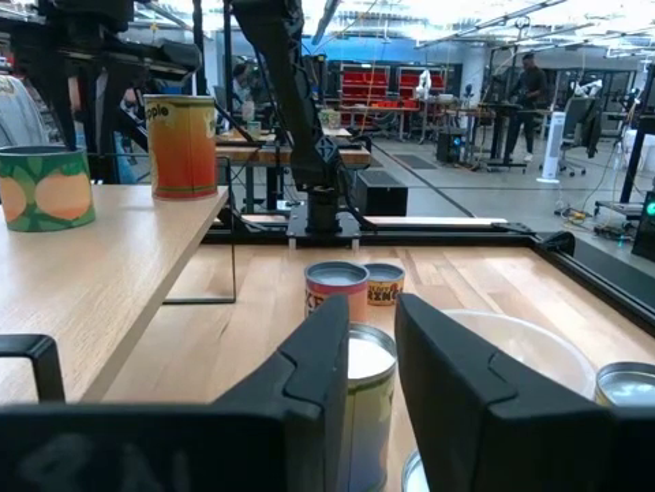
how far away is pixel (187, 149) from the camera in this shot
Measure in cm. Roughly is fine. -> Approximately 43 centimeters.
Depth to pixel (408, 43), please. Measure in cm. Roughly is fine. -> Approximately 465 centimeters.
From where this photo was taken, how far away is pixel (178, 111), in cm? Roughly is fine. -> Approximately 42 centimeters.
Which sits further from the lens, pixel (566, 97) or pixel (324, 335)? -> Pixel (566, 97).
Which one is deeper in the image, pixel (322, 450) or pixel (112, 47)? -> Pixel (112, 47).
